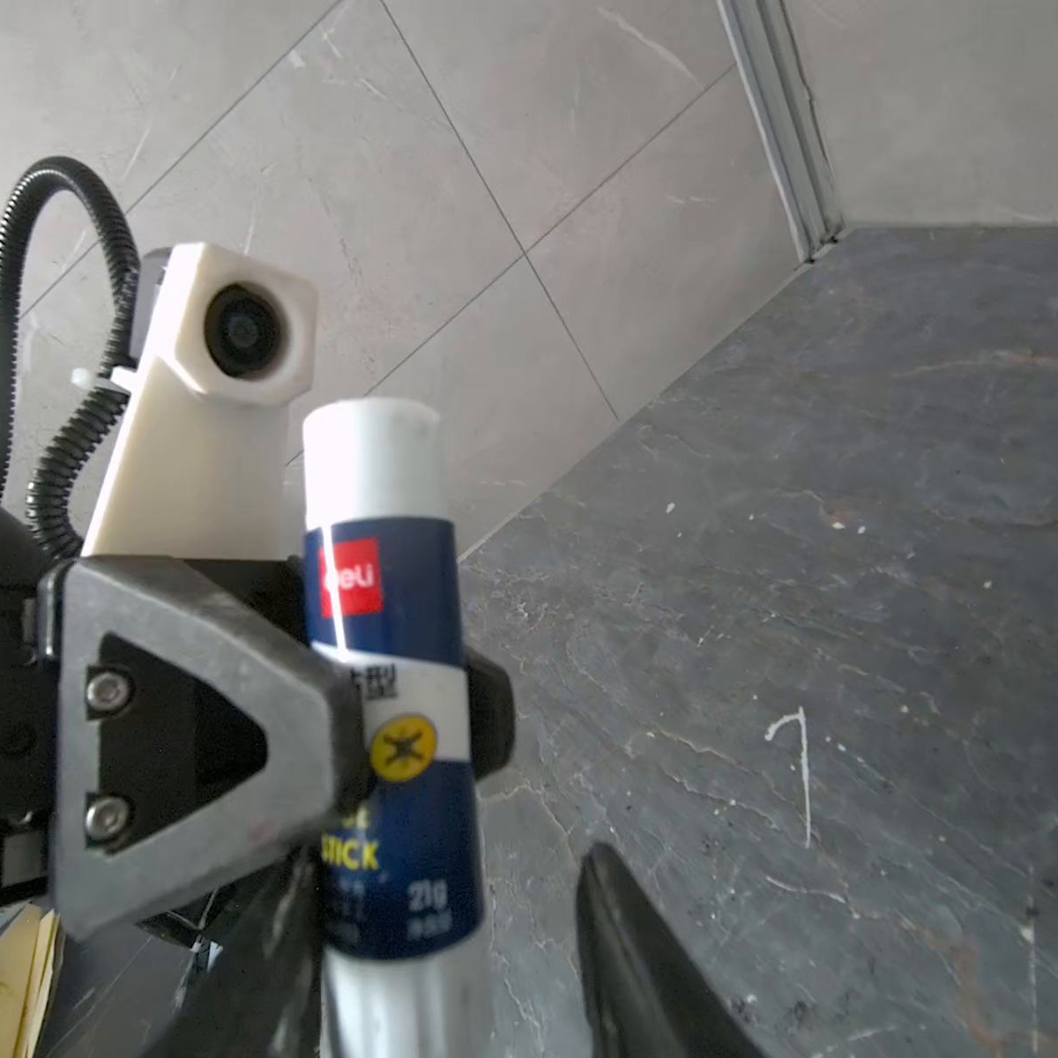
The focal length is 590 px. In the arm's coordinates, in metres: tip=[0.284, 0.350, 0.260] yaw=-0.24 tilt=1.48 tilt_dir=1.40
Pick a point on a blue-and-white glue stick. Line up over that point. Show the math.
Blue-and-white glue stick: at (405, 875)
Going straight down, the gripper lands at: (446, 868)
Error right in the picture ≈ 0.002 m
Error up in the picture ≈ -0.008 m
Picture right, in the arm's axes = (cos(yaw), sin(yaw)) = (cos(-0.24), sin(-0.24)) = (0.971, -0.238)
Picture up, in the arm's axes = (-sin(yaw), cos(yaw)) = (0.238, 0.971)
Move = error right × picture right + error up × picture up = 0.002 × (0.971, -0.238) + (-0.008) × (0.238, 0.971) = (0.000, -0.008) m
Target = tip + move = (0.284, 0.350) + (0.000, -0.008) = (0.284, 0.342) m
Distance to move = √(0.000² + (-0.008)²) = 0.008 m
Lined up before the move (within 0.02 m)? 0.008 < 0.02, so yes
